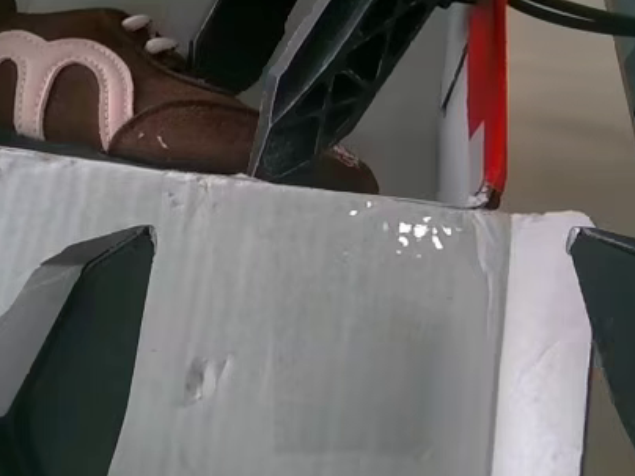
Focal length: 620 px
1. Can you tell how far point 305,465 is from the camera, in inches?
Close to 5.2 inches.
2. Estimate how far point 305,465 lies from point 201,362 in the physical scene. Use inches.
roughly 1.2 inches
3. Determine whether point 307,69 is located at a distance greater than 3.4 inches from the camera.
Yes.
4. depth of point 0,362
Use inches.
It's 2.6 inches away.
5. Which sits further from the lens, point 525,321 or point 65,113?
point 65,113
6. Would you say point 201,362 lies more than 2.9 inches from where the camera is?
Yes.
